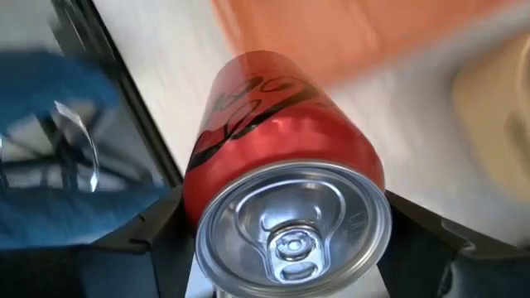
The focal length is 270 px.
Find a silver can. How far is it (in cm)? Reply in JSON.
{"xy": [293, 232], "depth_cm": 7.6}
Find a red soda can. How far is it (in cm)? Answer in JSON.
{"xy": [284, 179], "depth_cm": 7.2}
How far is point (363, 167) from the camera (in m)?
0.073
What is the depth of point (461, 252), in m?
0.060
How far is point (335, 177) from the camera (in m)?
0.073
